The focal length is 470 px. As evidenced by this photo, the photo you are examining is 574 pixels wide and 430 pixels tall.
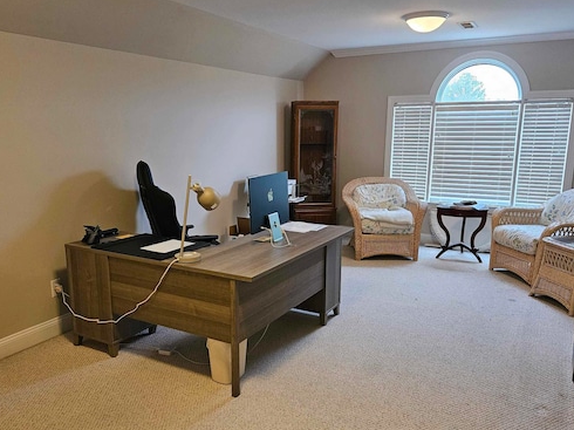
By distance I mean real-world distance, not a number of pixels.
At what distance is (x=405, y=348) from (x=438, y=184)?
3.02 meters

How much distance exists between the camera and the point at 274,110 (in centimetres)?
546

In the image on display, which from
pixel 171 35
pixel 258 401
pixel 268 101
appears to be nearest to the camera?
pixel 258 401

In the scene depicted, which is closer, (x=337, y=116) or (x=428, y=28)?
(x=428, y=28)

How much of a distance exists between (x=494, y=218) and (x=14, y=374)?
4204 millimetres

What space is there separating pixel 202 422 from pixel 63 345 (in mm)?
1316

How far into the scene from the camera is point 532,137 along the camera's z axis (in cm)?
504

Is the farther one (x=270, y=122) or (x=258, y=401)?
(x=270, y=122)

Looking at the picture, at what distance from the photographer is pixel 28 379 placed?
8.44 feet

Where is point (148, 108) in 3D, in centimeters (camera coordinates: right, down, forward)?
(-109, -84, 371)

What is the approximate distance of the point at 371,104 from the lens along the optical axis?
224 inches

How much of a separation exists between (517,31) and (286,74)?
2.37 meters

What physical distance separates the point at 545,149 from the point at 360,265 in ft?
7.40

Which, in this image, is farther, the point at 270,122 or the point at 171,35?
the point at 270,122

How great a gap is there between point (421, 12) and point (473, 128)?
2.02 metres

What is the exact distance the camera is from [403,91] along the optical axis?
217 inches

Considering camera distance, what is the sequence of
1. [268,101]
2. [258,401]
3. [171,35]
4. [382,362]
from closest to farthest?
[258,401], [382,362], [171,35], [268,101]

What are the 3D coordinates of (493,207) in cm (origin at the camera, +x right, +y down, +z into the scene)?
(225, -7, 523)

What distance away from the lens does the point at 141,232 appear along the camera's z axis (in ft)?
12.2

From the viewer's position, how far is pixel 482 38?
4.92 meters

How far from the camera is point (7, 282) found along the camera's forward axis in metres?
2.82

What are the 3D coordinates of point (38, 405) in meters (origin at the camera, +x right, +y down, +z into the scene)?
(-1.26, 0.96, 2.31)

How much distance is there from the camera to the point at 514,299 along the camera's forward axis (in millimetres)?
3892
